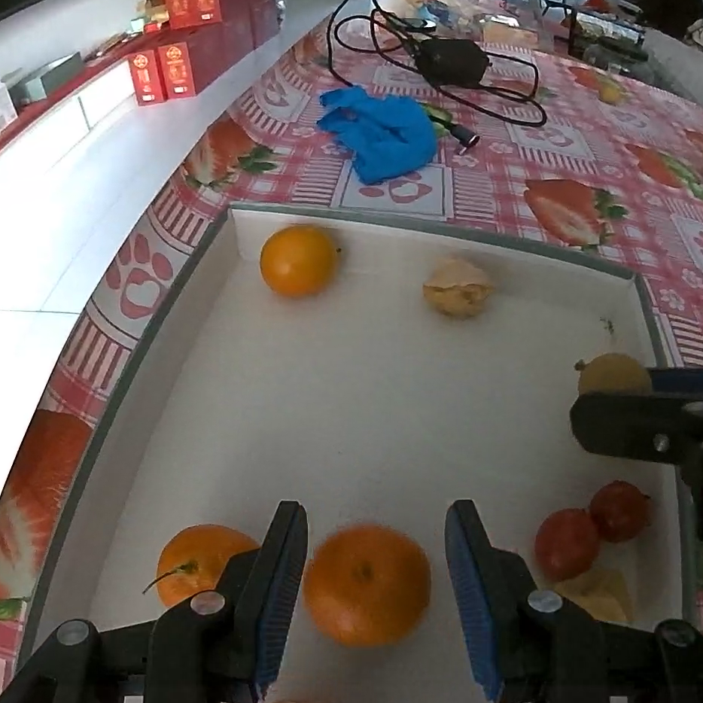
What's the minimum gripper opening that fits around the crumpled pale husk, in cm?
Answer: approx. 3.0 centimetres
Which of the two, the orange or the white tray, is further from the camera?
Answer: the white tray
Which is farther away in this picture, the crumpled pale husk or the blue cloth?
Answer: the blue cloth
